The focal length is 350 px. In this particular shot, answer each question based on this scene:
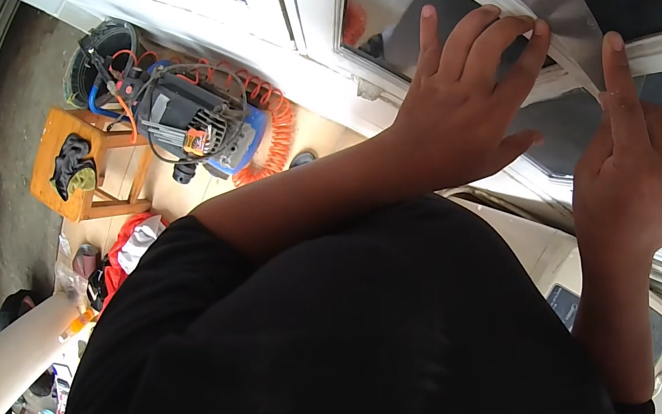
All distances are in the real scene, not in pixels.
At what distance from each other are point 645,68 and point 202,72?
3.594 feet

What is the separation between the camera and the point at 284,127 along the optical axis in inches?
49.64

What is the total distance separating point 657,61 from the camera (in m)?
0.135

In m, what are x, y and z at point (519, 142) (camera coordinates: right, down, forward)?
(0.152, -0.058, 0.258)

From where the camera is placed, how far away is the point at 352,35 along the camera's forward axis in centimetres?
116.0

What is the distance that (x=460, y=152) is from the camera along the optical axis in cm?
24.7

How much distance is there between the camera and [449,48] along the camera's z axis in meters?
0.224

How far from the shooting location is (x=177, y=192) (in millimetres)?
1295

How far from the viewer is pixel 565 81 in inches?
9.40

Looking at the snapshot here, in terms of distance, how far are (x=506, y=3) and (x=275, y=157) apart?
44.81 inches

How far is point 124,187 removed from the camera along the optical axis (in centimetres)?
126.5

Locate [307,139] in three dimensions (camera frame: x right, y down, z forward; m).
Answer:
(-0.092, -0.246, 1.280)

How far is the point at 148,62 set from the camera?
4.072ft

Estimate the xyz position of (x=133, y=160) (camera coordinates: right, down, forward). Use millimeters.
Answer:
(-824, -206, 1272)
